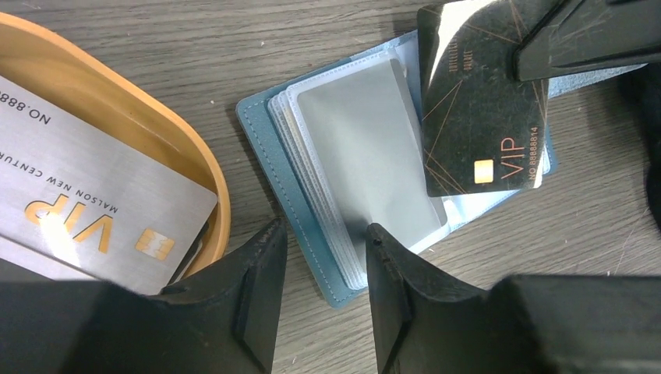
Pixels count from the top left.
**Which is more near to the fingers, the blue card holder at column 256, row 120 or the white VIP card at column 102, row 209?**
the blue card holder

**Left or right of the gripper: the black VIP credit card at column 482, row 108?**
right

